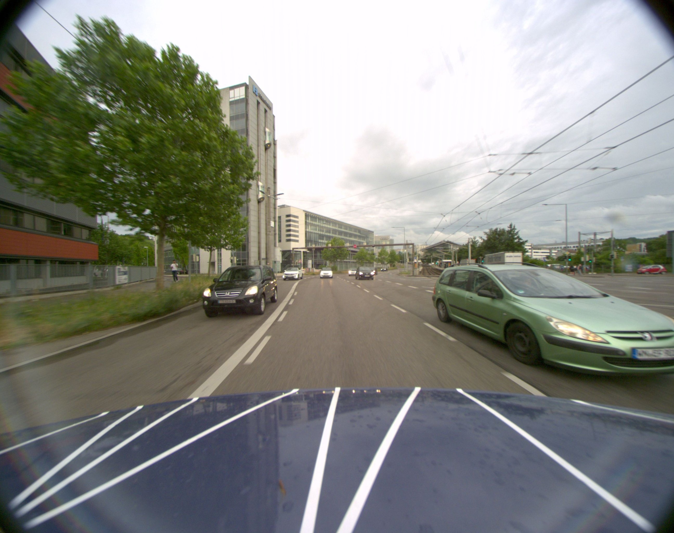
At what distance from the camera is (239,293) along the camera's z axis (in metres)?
7.03

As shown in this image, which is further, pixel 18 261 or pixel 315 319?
pixel 18 261

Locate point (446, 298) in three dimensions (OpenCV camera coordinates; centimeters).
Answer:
(268, 72, 589)

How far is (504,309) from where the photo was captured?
419cm

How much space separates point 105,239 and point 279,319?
123 ft

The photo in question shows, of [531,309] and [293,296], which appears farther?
[293,296]

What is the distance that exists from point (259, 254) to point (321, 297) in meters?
46.5

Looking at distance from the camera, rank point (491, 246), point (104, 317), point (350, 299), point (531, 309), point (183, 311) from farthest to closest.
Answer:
point (491, 246) > point (350, 299) > point (183, 311) > point (104, 317) > point (531, 309)

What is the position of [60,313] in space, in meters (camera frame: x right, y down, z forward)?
(-8.35, 1.32, 7.12)

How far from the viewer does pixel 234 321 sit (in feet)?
24.5

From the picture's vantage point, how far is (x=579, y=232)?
48520mm

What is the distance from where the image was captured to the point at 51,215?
71.1ft

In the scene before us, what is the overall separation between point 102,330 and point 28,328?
4.22 feet

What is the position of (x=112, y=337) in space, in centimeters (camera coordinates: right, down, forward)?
(-579, 174, 607)

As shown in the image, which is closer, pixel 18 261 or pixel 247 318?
pixel 247 318

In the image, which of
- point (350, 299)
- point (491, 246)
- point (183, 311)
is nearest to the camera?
point (183, 311)

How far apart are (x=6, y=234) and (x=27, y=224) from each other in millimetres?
3782

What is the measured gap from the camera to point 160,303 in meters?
7.76

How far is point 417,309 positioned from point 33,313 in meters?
11.6

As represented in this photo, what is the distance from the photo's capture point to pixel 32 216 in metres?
20.4

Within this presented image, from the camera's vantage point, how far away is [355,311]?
897cm

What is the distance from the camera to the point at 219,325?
7046 millimetres

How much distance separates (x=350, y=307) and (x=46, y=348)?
8.29 meters
